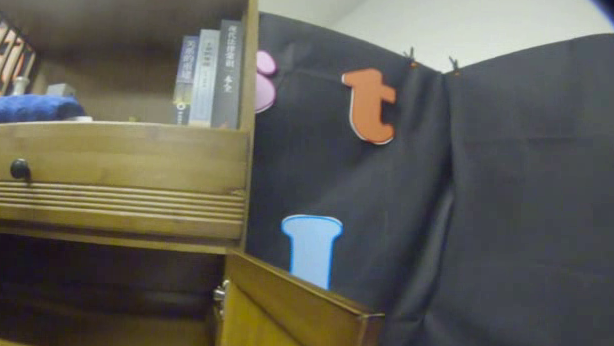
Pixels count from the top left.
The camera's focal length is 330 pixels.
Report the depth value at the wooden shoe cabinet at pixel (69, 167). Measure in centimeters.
It's roughly 28.7 centimeters from the lens.
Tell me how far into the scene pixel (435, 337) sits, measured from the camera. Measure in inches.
It's about 31.9 inches away.
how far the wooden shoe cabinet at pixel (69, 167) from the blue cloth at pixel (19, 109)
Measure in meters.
Just about 0.152 meters.
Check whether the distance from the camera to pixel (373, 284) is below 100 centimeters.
yes
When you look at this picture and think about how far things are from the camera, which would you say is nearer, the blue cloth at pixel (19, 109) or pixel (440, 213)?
The blue cloth at pixel (19, 109) is closer to the camera.
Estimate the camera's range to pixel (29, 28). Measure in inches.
Its depth is about 19.9 inches.
